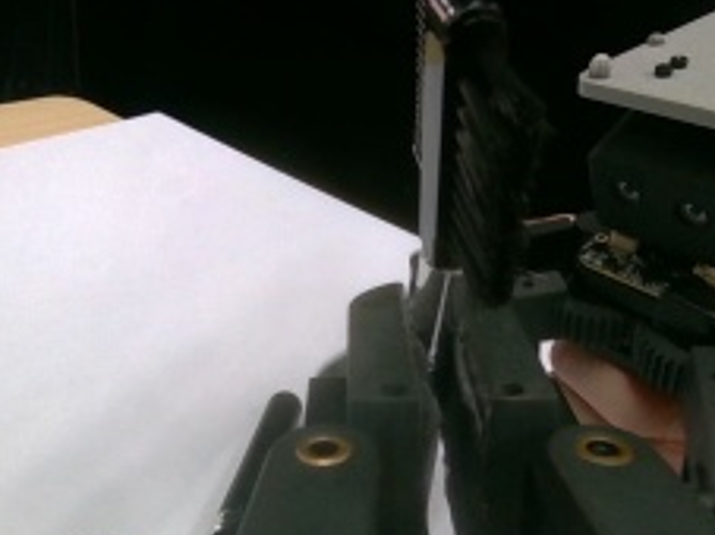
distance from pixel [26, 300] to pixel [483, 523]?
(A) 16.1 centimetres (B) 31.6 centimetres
(B) 31.6 centimetres

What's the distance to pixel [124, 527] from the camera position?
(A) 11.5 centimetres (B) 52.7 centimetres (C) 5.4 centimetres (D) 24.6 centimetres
(D) 24.6 centimetres

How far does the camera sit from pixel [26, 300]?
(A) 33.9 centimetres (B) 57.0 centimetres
(A) 33.9 centimetres

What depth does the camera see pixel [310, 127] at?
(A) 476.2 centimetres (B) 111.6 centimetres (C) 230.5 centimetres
(B) 111.6 centimetres

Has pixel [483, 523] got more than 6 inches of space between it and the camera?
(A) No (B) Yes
(A) No

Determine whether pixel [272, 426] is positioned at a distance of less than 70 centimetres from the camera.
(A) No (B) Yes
(B) Yes

